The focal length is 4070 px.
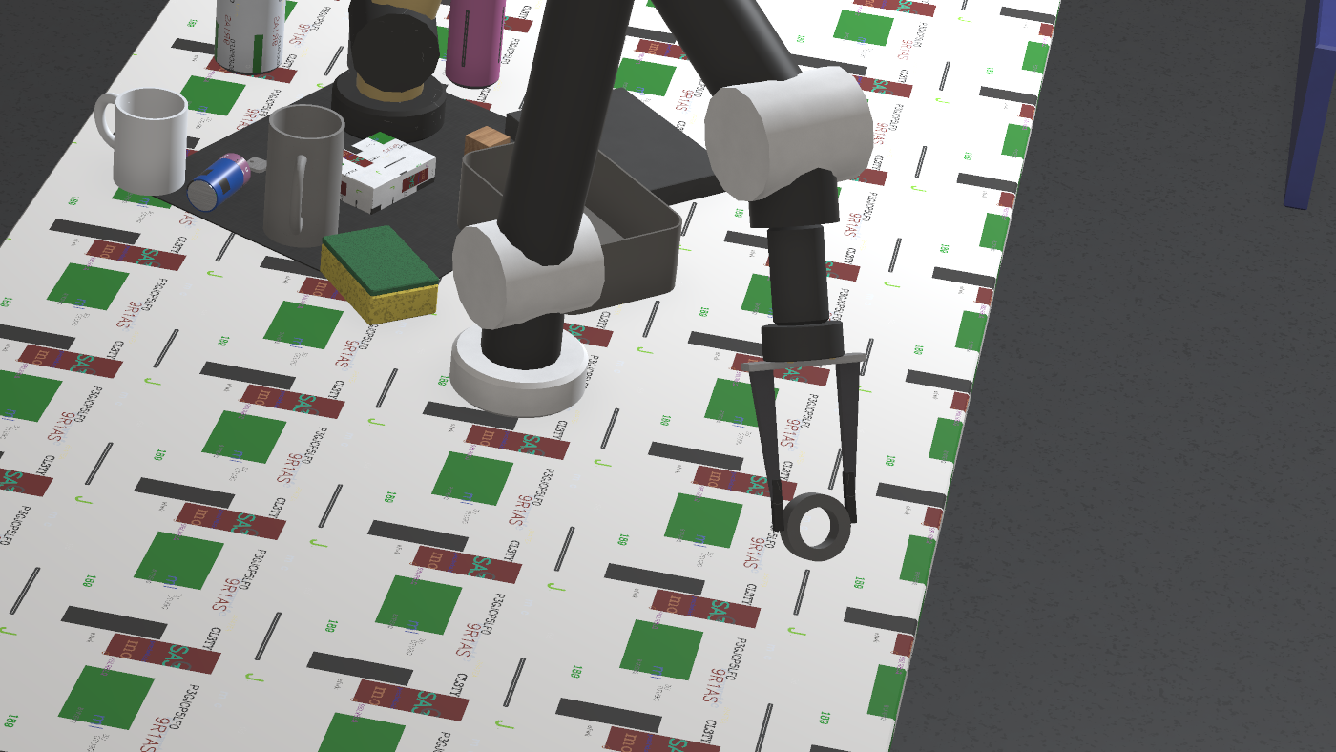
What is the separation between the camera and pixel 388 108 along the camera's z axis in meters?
3.820

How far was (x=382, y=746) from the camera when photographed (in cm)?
301.8

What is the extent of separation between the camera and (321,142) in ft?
11.800

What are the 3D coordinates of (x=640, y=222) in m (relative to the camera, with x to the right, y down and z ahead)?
(-0.025, -0.139, 3.685)

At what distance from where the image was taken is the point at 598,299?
3.598m

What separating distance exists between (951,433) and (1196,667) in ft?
4.182

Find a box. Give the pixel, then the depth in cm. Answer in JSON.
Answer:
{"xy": [383, 172], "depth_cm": 372.6}

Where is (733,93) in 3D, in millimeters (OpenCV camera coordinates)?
(49, -214, 3072)

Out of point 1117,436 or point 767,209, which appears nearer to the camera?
point 767,209

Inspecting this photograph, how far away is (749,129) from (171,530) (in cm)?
57.8

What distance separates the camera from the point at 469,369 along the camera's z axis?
3.432 meters

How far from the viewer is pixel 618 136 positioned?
12.609ft

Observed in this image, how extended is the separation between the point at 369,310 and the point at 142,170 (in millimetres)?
297

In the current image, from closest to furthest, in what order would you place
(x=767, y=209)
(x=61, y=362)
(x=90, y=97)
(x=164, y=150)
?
(x=767, y=209) → (x=61, y=362) → (x=164, y=150) → (x=90, y=97)

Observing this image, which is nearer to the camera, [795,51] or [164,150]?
[164,150]

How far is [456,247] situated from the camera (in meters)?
3.422

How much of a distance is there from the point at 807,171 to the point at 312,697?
545 mm

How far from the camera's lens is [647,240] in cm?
359.7
